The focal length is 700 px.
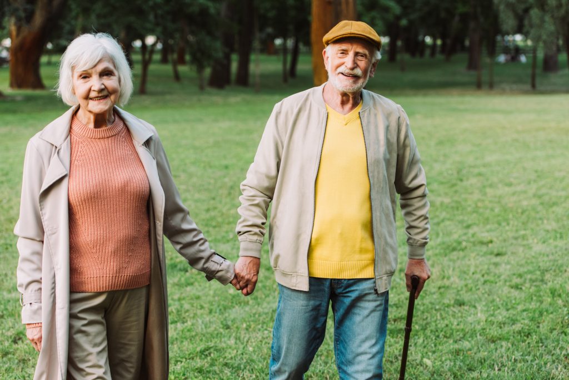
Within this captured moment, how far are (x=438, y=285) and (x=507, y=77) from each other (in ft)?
136

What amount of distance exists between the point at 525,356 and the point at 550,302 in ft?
3.91

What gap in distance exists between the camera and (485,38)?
135 feet

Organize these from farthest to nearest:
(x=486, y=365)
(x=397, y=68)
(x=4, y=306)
(x=397, y=68) → (x=4, y=306) → (x=486, y=365)

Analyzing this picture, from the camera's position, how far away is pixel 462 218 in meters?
8.78

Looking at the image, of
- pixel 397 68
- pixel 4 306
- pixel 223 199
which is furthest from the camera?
pixel 397 68

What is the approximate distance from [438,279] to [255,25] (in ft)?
103

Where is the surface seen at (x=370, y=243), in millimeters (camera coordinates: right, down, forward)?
(393, 244, 3201)

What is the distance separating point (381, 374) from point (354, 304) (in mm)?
369

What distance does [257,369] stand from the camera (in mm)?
4578

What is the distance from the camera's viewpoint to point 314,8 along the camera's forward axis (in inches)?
431

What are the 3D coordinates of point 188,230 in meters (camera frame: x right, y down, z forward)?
(-0.47, 0.20, 3.43)

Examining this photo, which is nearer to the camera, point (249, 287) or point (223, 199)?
point (249, 287)

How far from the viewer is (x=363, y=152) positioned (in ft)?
10.4

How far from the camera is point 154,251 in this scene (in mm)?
3156

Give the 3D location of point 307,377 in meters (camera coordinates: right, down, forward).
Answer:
(0.15, 1.20, 4.50)

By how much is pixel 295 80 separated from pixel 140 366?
40802 millimetres

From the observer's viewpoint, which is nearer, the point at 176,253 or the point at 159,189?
the point at 159,189

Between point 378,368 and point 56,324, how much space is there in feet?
4.75

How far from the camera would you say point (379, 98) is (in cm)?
336

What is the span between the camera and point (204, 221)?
8.64m

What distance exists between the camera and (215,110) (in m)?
23.3
